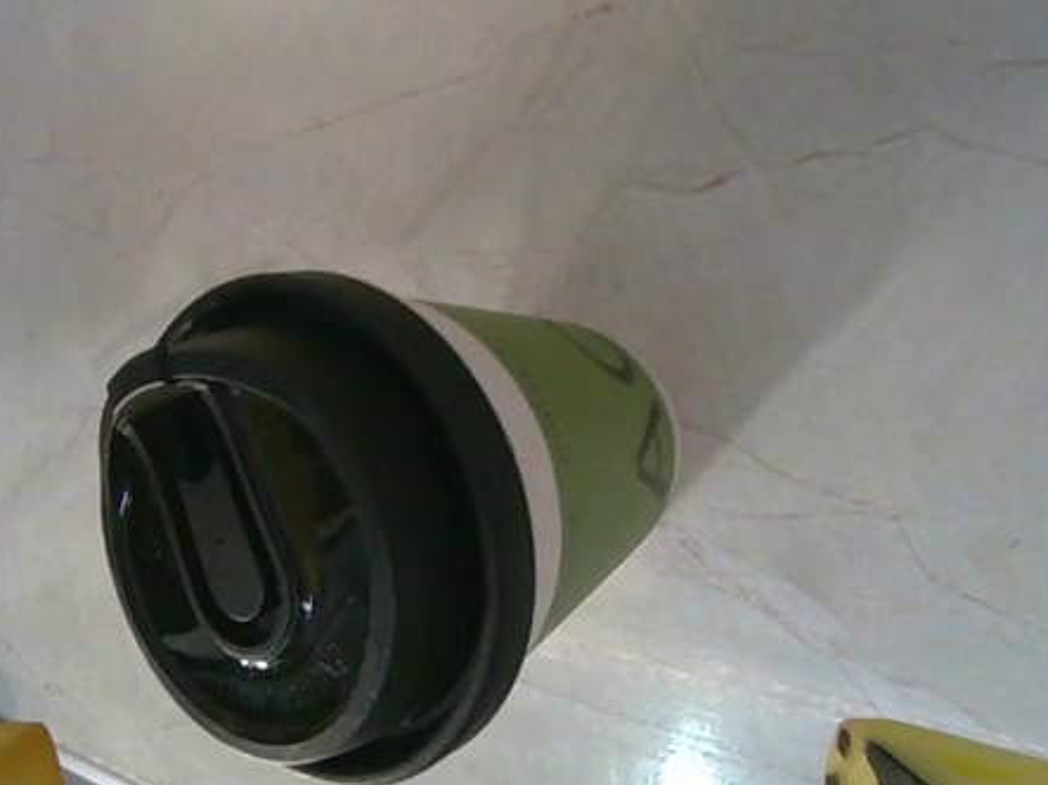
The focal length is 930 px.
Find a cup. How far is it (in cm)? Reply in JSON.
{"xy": [367, 488], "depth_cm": 13.0}
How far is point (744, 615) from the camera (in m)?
0.233
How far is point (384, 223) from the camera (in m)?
0.281
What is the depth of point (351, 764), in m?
0.158
